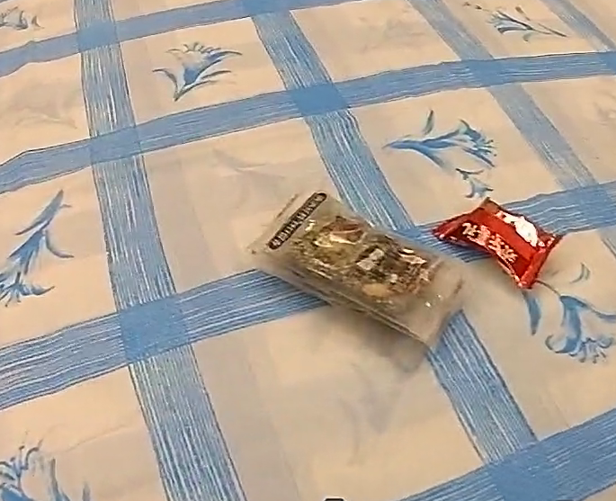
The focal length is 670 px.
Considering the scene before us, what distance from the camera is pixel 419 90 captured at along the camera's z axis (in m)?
0.380

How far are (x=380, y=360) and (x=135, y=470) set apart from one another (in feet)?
0.346

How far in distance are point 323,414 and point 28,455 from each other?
0.386 feet

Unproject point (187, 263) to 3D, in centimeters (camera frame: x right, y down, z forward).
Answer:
(-5.4, 0.5, 29.5)

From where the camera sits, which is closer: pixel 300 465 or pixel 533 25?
pixel 300 465

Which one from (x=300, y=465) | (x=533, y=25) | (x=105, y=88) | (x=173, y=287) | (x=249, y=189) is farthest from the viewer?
(x=533, y=25)

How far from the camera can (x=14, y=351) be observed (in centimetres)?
26.5

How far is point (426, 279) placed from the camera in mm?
265

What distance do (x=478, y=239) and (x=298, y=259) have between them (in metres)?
0.083

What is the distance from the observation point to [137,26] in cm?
42.5

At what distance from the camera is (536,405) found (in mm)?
250

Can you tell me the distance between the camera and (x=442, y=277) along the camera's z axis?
10.48 inches

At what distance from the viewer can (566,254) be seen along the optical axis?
11.88 inches

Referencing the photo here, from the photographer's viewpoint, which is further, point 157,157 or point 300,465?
point 157,157

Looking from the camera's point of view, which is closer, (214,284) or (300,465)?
(300,465)

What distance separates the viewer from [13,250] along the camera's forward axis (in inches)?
11.85

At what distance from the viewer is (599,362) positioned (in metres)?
0.263

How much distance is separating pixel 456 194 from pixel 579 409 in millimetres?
125

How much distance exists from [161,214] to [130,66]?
13.2 centimetres

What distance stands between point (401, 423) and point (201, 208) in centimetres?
14.0

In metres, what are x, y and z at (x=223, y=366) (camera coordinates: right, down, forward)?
(-0.034, 0.045, 0.261)

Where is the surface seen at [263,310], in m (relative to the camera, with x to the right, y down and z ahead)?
(-0.019, 0.025, 0.279)

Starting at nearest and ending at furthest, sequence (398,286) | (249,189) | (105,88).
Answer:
(398,286) < (249,189) < (105,88)
